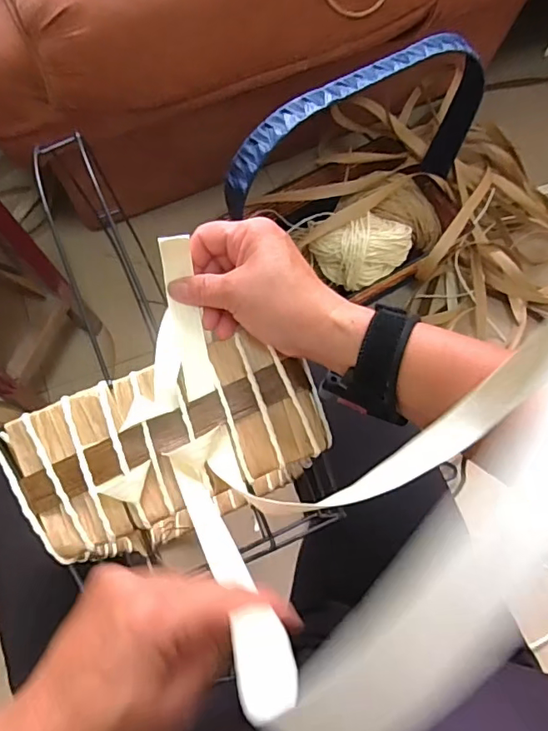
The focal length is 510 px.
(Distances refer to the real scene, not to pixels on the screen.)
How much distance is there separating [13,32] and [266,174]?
0.558 m

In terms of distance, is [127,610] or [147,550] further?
[147,550]

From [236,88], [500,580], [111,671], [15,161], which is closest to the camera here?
[500,580]

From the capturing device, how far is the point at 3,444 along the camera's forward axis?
356 millimetres

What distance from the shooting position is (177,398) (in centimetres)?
35.8

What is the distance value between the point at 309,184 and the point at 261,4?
36.9 cm

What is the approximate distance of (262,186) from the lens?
43.01 inches

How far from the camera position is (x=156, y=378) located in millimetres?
364

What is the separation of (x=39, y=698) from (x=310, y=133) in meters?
1.049

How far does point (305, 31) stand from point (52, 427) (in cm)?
65.7

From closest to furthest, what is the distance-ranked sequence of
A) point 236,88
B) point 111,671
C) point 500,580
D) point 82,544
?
1. point 500,580
2. point 111,671
3. point 82,544
4. point 236,88

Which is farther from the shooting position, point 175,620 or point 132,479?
point 132,479

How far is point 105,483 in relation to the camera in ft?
1.132

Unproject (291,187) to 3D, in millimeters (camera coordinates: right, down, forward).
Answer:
(35, -348, 1005)

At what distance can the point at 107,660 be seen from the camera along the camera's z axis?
0.220m

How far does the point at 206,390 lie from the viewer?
1.188ft

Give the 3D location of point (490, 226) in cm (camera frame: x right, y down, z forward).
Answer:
(42.7, -27.6, 101.7)

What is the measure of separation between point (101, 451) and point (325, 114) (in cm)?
90.0

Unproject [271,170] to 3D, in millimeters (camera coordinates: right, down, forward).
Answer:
(-7, -422, 1109)

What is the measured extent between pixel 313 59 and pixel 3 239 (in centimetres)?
53.1

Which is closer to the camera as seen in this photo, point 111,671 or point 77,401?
point 111,671

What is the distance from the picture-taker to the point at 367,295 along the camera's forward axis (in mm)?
920

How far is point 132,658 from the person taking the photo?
0.722 ft
